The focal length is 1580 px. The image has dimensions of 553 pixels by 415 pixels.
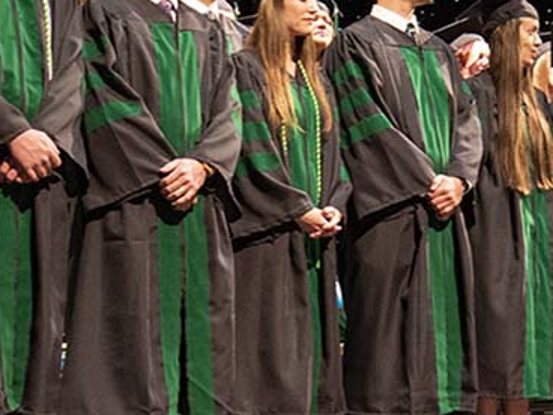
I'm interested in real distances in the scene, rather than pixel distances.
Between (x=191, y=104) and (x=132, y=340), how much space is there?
2.46 ft

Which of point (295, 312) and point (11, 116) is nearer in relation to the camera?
point (11, 116)

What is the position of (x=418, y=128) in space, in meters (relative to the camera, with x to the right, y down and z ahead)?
(0.49, -0.27, 5.42)

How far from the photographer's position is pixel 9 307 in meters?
4.25

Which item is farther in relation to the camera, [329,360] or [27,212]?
[329,360]

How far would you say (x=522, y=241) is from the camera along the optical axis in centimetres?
567

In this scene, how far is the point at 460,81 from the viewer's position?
5.61m

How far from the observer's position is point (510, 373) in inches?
217

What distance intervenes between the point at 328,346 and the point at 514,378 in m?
0.74

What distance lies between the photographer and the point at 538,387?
18.5ft

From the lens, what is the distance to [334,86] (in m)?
5.53

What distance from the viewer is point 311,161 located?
525 centimetres

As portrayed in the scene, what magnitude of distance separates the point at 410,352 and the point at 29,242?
152 cm

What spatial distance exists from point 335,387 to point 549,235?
109 centimetres

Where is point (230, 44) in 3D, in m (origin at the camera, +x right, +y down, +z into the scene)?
(-0.18, -0.65, 6.36)

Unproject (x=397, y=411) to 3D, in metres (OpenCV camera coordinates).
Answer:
(0.40, 0.67, 5.24)

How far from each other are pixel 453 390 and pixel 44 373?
1630 millimetres

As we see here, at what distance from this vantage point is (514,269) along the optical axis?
5.62 metres

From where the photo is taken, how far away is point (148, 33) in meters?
4.78

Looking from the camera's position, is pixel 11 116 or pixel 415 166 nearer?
pixel 11 116

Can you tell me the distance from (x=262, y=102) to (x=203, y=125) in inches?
15.0
